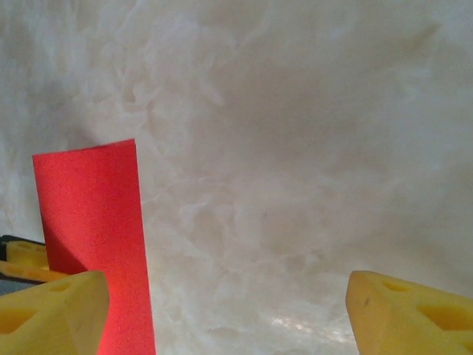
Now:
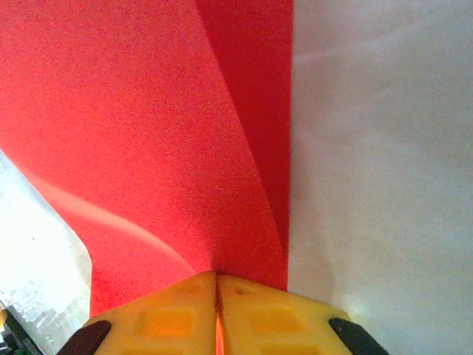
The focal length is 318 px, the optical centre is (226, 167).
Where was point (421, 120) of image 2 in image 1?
[166, 216]
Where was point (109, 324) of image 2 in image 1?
on the gripper
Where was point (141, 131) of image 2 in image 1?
[105, 230]
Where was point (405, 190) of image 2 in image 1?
[168, 236]
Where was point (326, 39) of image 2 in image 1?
[148, 197]
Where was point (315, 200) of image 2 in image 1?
[153, 245]
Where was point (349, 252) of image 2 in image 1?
[163, 261]
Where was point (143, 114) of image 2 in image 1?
[105, 223]
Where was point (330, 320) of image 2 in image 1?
on the gripper
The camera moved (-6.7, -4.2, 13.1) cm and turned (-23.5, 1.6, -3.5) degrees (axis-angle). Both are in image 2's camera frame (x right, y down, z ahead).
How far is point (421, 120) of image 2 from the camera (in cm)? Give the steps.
Match in image 1: (166, 216)
Lens distortion: small
Without the rotation = (166, 216) rotated by (23.5, -1.6, 3.5) degrees = (156, 79)
Shift in x = 156 - 421 = -265 px
Pixels from centre = 156 - 226 = -70 px
Depth = (focal length × move right - pixels from centre × move ahead) / shift = (318 × (-6.7) - (-70) × 13.1) / (-265) = (-2130.6 - (-917)) / (-265) = -1213.6 / (-265) = 4.6 cm
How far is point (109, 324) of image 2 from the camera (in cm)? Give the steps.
Match in image 1: it moves with the camera, so can't triangulate
Depth ≈ 6.2 cm
